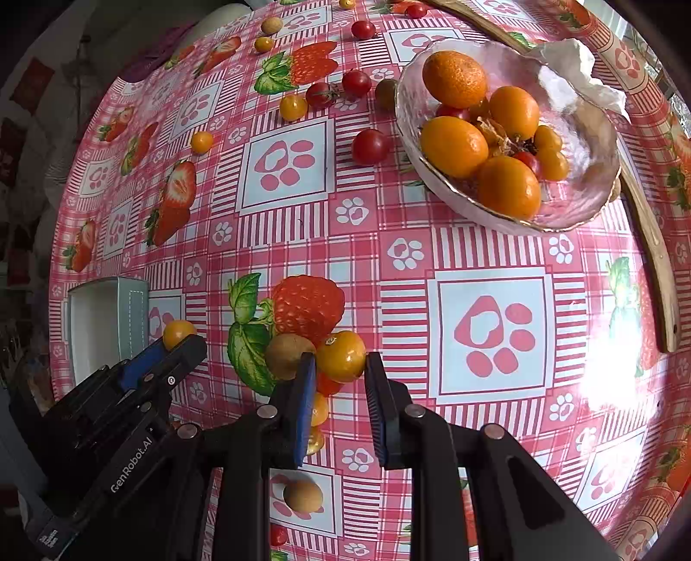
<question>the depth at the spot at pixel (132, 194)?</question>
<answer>Maybe 23.7 cm.</answer>
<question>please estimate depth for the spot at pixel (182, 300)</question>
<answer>I'd say 19.0 cm.</answer>
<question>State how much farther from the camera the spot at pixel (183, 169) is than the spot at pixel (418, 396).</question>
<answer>The spot at pixel (183, 169) is 7.0 cm farther back.</answer>
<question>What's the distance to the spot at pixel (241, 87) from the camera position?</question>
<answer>Depth: 19.7 cm.</answer>
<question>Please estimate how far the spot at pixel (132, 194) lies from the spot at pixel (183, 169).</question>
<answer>approx 11.0 cm</answer>
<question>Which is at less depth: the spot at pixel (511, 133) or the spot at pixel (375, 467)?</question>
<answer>Pretty sure it's the spot at pixel (511, 133).</answer>
